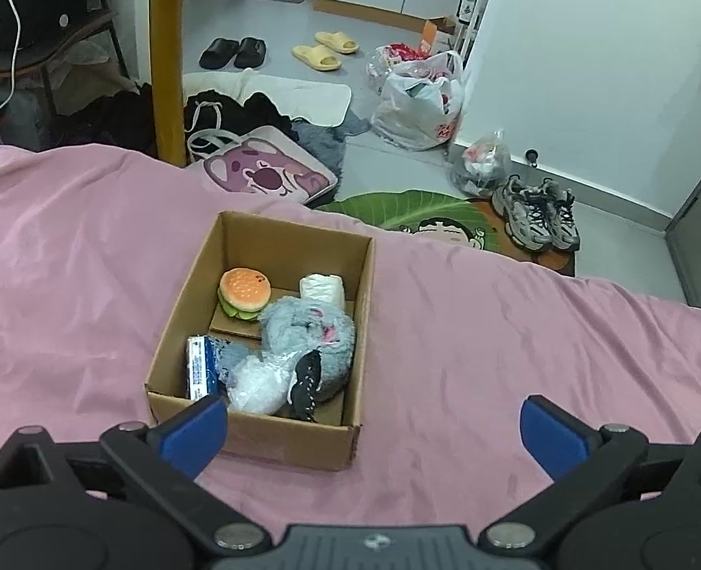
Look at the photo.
Operator: How much is the distance from point <623, 232> to point <410, 507>?
a) 1403 mm
b) 852 mm
c) 517 mm
Robot: a) 1403 mm
Operator: Find which of point <146, 133> and point <410, 507> lies farther from the camera.
a) point <146, 133>
b) point <410, 507>
Robot: a) point <146, 133>
Operator: For point <623, 232> and point <661, 58>, which is farther from the camera?
a) point <623, 232>
b) point <661, 58>
Robot: a) point <623, 232>
Operator: What's the z-distance of point <541, 54> from the camera?
a) 1128 mm
b) 702 mm
c) 2915 mm
d) 1813 mm
Robot: a) 1128 mm
Operator: How far back from the lens is point <575, 435>?
a) 99 mm
b) 45 mm
Robot: a) 99 mm
Operator: Give me the depth of point <380, 438>.
a) 167 mm
b) 253 mm
c) 110 mm
d) 384 mm
Robot: d) 384 mm
